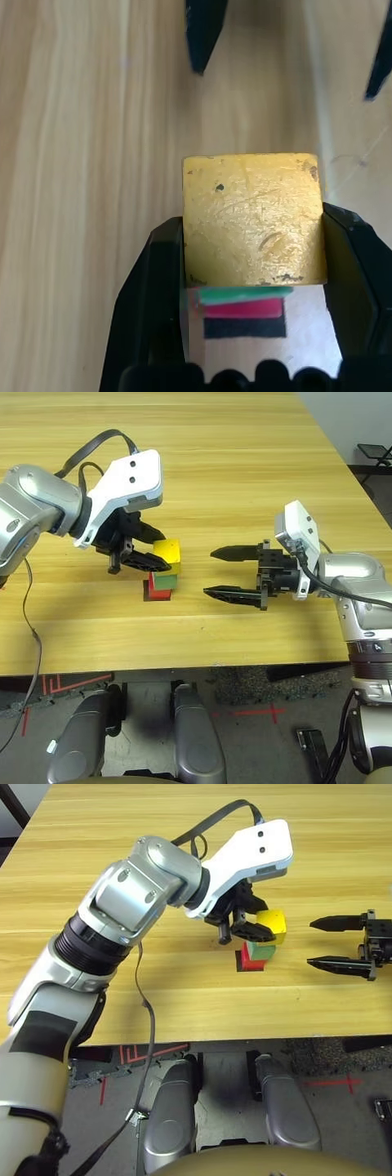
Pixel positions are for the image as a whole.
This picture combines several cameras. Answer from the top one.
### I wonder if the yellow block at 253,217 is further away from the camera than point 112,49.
No.

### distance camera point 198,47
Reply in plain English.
7.5 inches, roughly.

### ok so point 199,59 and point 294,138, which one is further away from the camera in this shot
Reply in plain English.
Point 294,138.

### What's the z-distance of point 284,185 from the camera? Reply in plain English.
About 4.6 inches.

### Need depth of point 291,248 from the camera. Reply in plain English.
Estimated at 4.4 inches.

